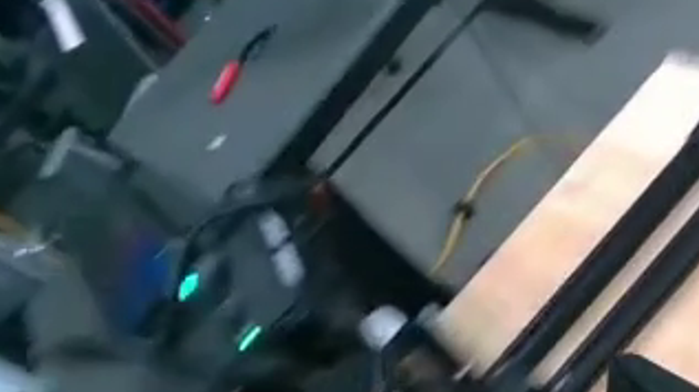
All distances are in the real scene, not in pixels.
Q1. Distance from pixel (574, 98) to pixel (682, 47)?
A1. About 13.2 inches.

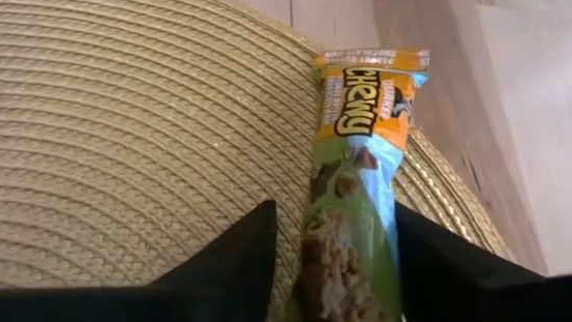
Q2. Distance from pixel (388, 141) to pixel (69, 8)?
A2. About 5.3 inches.

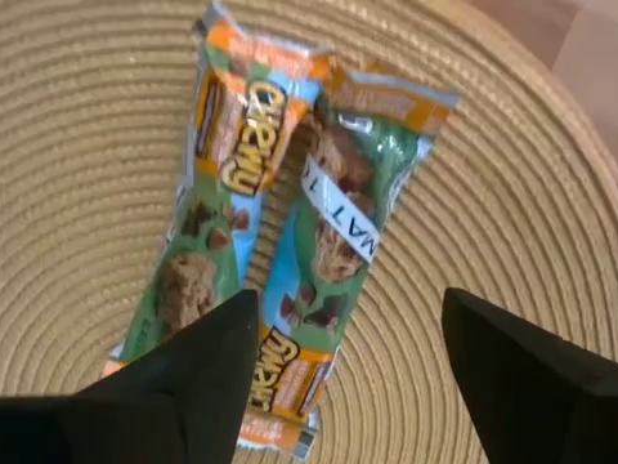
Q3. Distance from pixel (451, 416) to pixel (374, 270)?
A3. About 2.9 inches.

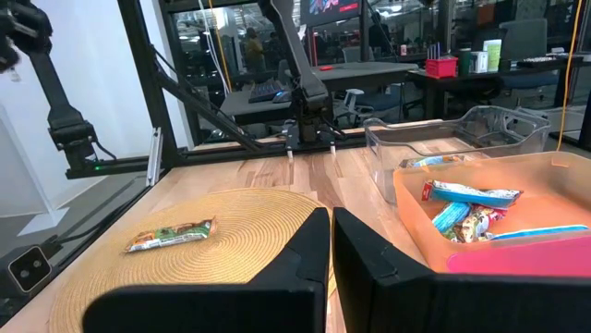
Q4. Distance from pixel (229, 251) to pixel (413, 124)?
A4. About 26.3 inches.

